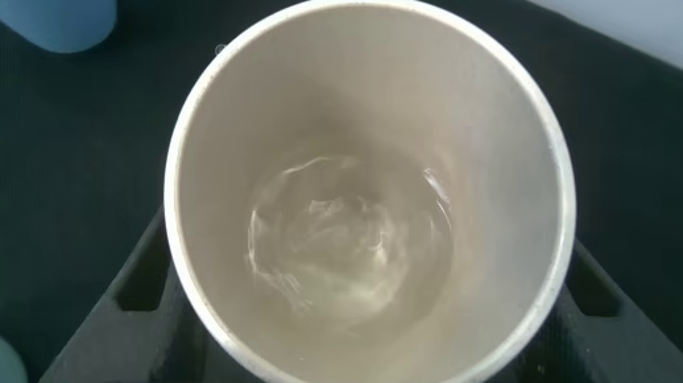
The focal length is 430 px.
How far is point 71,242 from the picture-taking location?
0.208 m

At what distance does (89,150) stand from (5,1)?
7.7cm

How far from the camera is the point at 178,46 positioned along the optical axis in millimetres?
256

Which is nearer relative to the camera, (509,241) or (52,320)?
(509,241)

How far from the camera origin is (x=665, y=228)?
26.3cm

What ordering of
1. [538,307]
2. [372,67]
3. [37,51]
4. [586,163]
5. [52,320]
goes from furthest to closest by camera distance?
[586,163] > [37,51] > [52,320] > [372,67] > [538,307]

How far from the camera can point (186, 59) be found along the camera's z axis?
25.3 cm

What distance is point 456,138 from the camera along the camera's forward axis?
10.5 centimetres

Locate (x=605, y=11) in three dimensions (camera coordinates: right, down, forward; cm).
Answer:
(18.3, -12.5, 30.5)

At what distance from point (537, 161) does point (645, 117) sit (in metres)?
0.267

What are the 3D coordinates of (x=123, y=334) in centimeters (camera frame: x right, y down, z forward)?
(-3.7, 2.4, 7.0)

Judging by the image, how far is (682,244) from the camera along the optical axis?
0.856 feet

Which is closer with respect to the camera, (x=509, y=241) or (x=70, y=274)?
(x=509, y=241)

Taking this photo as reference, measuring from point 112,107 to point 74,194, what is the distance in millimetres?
54

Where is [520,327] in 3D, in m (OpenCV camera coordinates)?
(0.030, 0.023, 0.072)

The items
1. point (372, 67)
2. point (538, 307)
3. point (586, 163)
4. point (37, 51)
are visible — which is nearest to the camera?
point (538, 307)

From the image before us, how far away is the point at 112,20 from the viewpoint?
24.9 cm

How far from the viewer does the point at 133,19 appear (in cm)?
25.8

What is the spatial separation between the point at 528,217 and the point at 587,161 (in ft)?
0.717

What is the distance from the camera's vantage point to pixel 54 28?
0.219 m

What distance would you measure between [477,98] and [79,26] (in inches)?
9.08

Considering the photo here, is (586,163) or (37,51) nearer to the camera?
(37,51)

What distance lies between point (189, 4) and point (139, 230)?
0.149m
